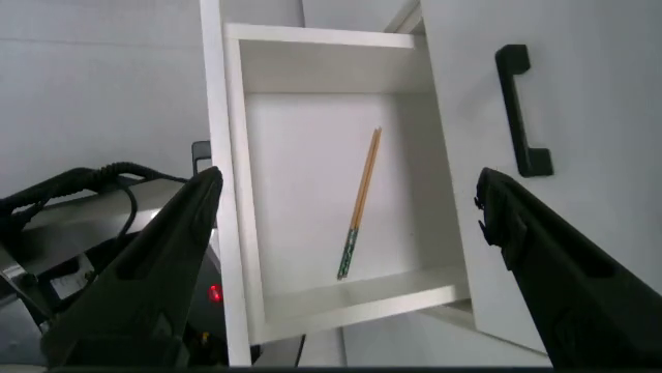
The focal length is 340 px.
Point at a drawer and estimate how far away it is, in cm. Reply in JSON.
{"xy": [323, 84], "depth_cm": 47.8}
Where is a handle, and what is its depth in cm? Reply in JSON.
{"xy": [513, 63], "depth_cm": 23.9}
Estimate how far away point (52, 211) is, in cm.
51.7
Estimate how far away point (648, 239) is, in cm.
18.0
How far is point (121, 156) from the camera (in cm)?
75.6
